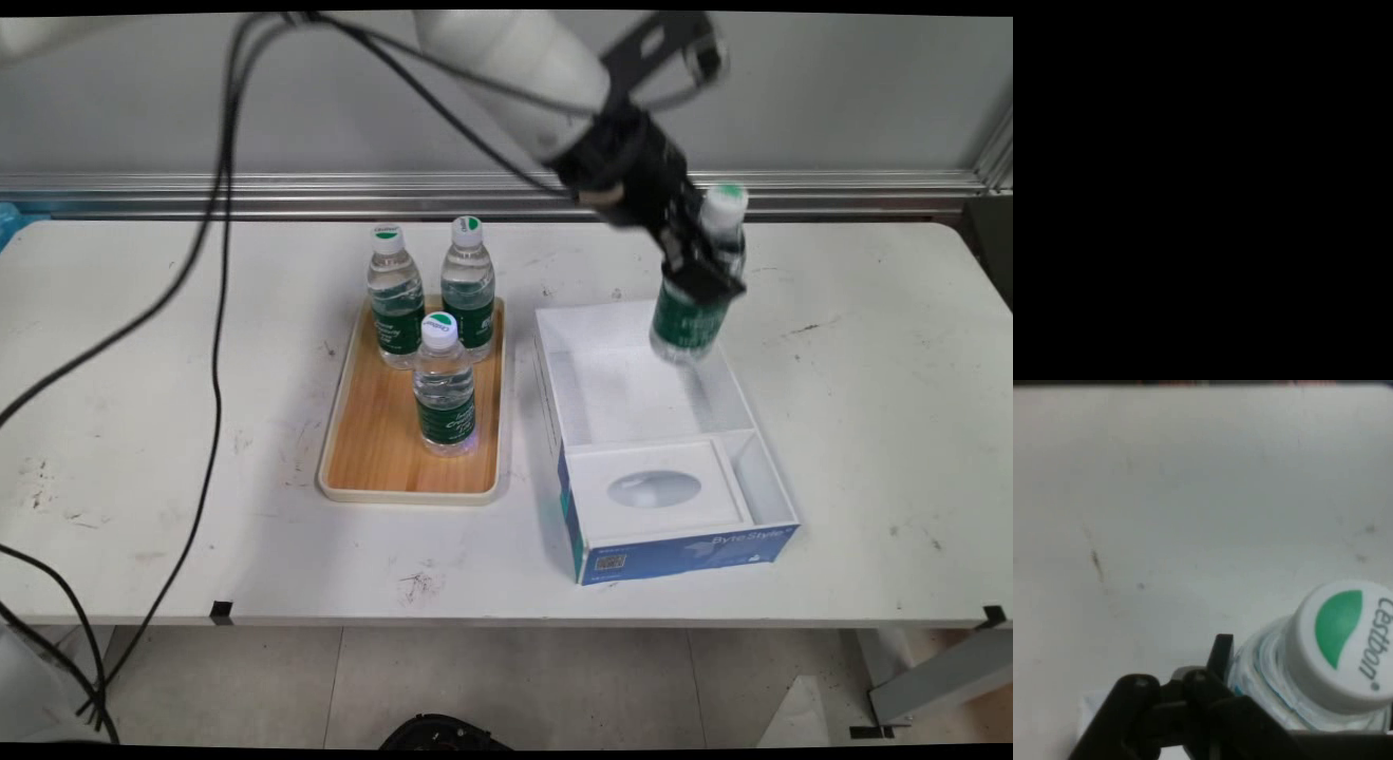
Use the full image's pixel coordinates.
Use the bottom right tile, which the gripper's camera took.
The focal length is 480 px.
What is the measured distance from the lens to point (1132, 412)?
0.636 m

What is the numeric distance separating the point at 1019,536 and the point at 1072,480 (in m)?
0.093

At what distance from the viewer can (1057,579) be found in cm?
51.5

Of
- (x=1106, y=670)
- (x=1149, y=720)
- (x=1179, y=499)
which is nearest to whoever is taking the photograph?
(x=1149, y=720)

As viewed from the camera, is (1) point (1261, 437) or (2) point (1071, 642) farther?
(1) point (1261, 437)

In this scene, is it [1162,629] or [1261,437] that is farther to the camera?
[1261,437]

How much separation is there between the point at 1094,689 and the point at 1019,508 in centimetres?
24.1

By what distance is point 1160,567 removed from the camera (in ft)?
1.698

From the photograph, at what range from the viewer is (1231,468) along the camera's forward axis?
1.915 feet

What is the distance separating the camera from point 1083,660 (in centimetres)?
47.0

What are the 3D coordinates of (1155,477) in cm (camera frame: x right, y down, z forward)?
(-5.7, -11.3, 58.1)

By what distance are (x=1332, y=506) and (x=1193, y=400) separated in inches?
9.63

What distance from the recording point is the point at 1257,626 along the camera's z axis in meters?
0.480

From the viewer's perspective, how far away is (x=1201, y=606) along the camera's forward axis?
19.41 inches

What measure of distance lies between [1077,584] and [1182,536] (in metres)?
0.125

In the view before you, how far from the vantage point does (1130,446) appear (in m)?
0.606

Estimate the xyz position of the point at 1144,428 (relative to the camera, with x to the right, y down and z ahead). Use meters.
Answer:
(-0.075, -0.183, 0.621)

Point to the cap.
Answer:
[1354, 645]
